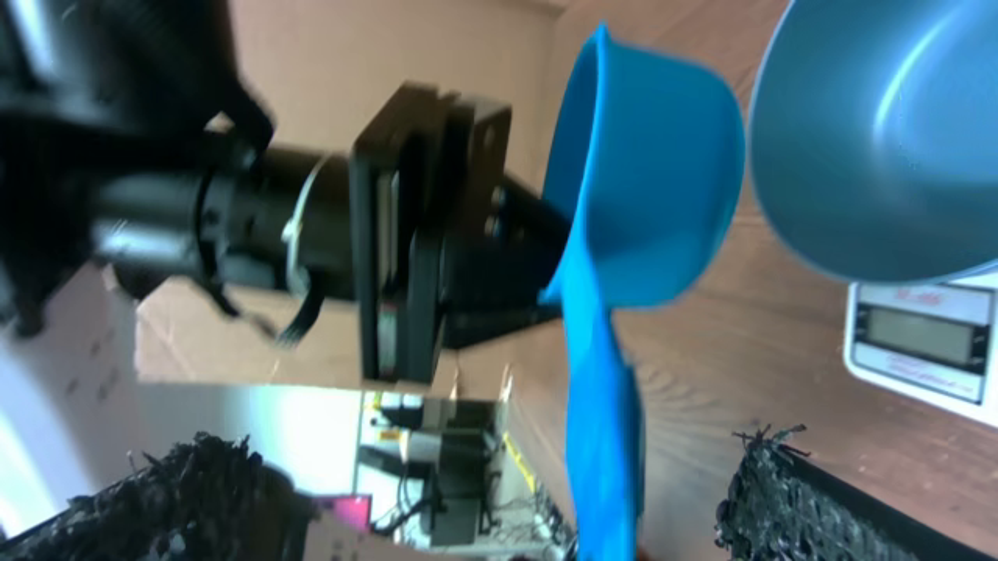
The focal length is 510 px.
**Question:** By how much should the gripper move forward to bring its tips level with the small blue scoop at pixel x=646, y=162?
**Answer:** Roughly 54 mm.

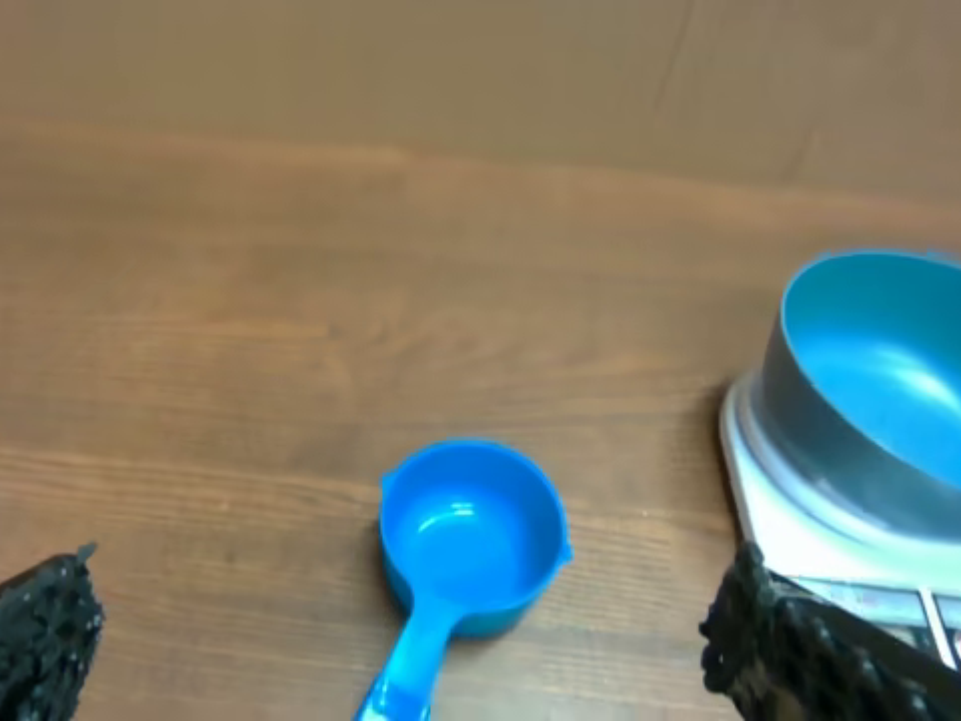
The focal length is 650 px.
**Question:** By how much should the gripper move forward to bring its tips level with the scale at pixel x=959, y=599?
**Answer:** Roughly 159 mm.

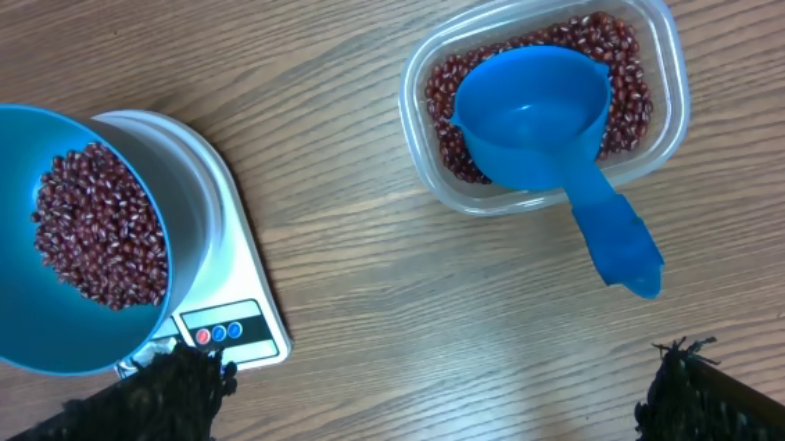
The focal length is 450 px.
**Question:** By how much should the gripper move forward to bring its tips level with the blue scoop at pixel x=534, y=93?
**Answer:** Roughly 226 mm.

